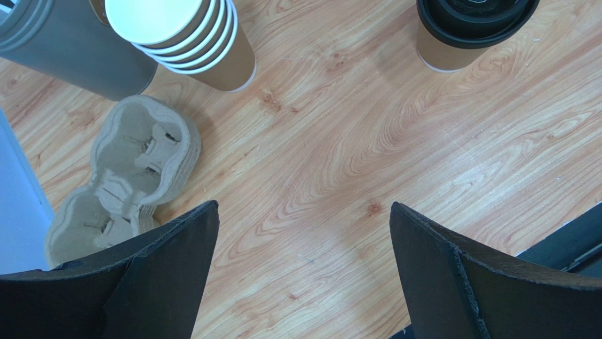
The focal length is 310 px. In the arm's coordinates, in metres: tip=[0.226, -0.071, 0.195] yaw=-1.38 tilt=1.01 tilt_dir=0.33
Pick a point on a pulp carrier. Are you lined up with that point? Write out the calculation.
Pulp carrier: at (127, 176)
Going straight down, the gripper lands at: (342, 209)
Gap right in the image ≈ -0.222 m
Gap up in the image ≈ 0.034 m
Image right, in the arm's axes = (cos(yaw), sin(yaw)) = (cos(-1.38), sin(-1.38)) = (0.190, -0.982)
Image up, in the arm's axes = (-sin(yaw), cos(yaw)) = (0.982, 0.190)
Move = gap right × image right + gap up × image up = -0.222 × (0.190, -0.982) + 0.034 × (0.982, 0.190) = (-0.009, 0.224) m
Goal = tip + move = (0.226, -0.071) + (-0.009, 0.224) = (0.217, 0.153) m
Length of the move = √((-0.009)² + 0.224²) = 0.224 m
Lined up (within 0.02 m)? 0.224 ≥ 0.02, so no
